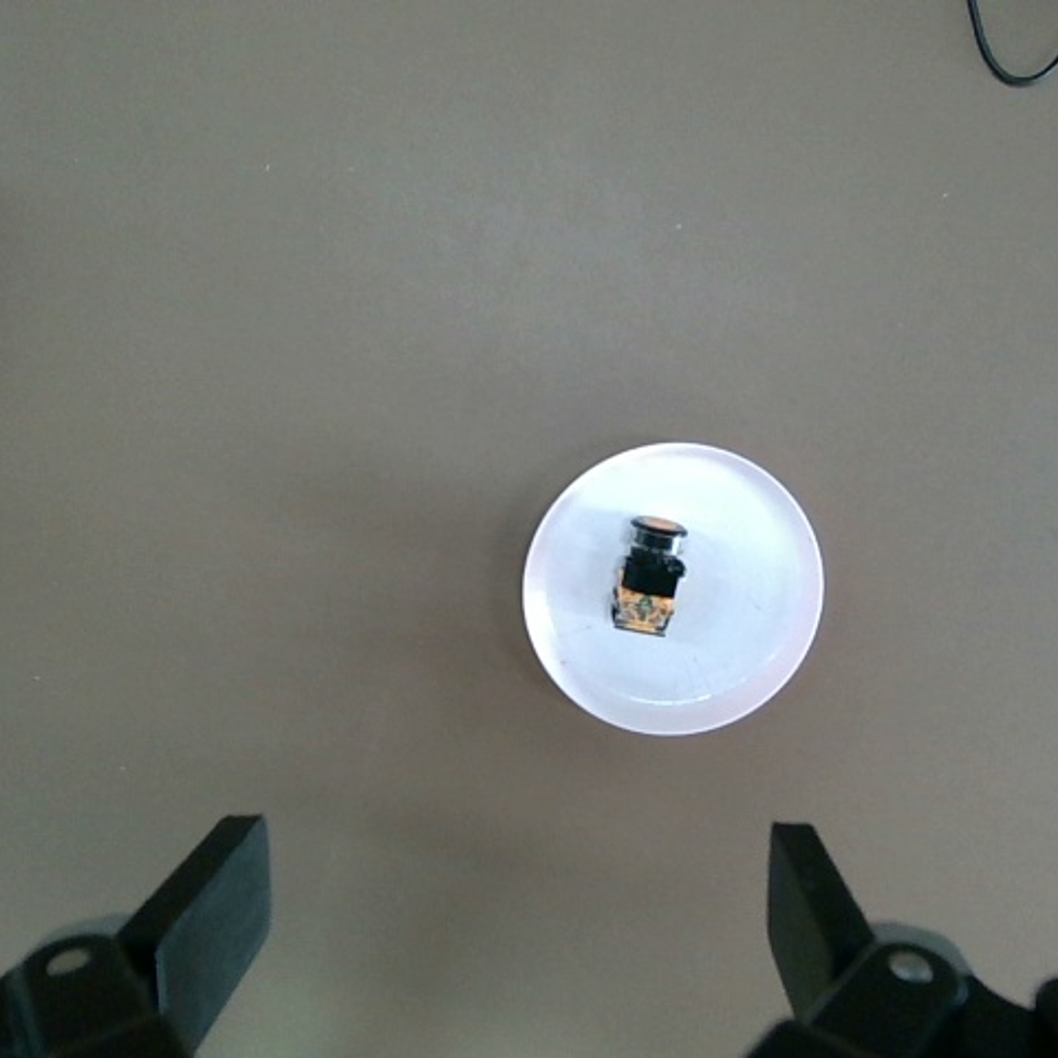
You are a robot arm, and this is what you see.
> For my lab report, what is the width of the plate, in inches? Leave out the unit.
7.3
